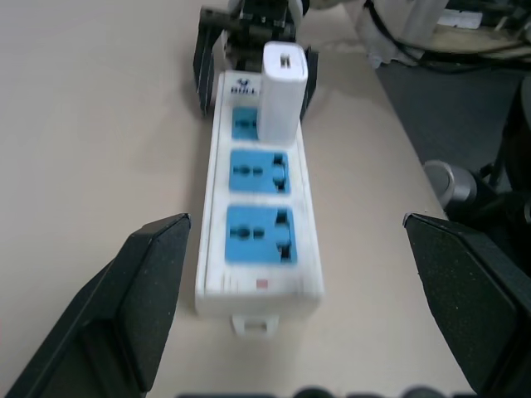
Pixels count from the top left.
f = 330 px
Operator: Okay, and how long is the charger?
[1] 0.055m
[2] 0.109m
[3] 0.215m
Robot: 1
Operator: I need the width of the charger.
Robot: 0.023m.
Operator: Distance, the charger to the strip?
[1] 0.077m
[2] 0.017m
[3] 0.047m
[4] 0.028m
Robot: 1
Operator: What distance is the strip from the camera at?
[1] 0.076m
[2] 0.154m
[3] 0.631m
[4] 0.312m
Robot: 2
